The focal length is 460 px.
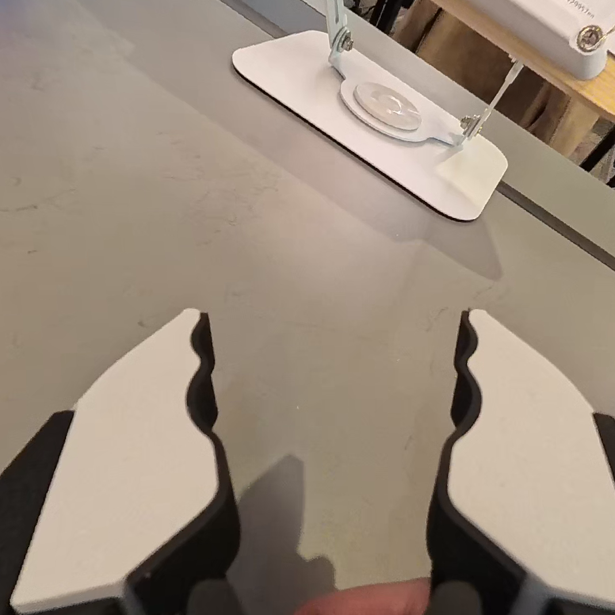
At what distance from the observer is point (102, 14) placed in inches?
13.91

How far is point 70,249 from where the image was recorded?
0.697ft

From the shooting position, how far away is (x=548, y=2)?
0.230m

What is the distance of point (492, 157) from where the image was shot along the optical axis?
43.1 centimetres

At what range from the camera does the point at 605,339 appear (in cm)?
31.2

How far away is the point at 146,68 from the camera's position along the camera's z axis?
329mm

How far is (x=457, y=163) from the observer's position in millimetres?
397

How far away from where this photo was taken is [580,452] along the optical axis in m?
0.075

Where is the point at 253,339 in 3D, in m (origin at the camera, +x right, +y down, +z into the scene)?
(-0.023, 0.016, 0.213)

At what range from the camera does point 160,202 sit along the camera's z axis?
0.251 meters
